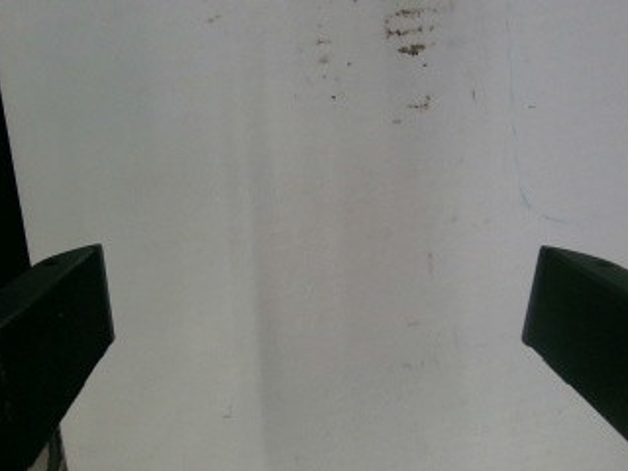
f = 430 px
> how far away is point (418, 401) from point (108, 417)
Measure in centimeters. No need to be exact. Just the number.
19
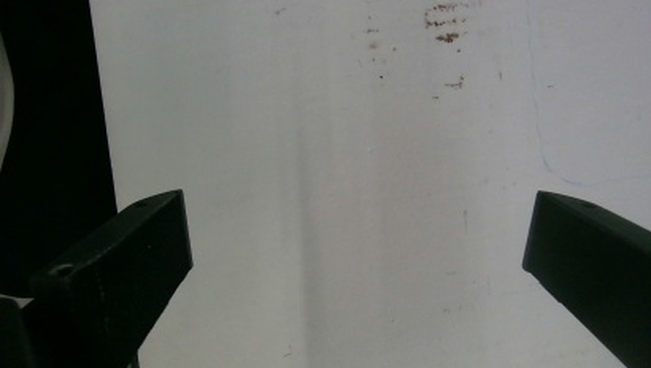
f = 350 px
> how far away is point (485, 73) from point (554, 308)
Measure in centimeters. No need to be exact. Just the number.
18
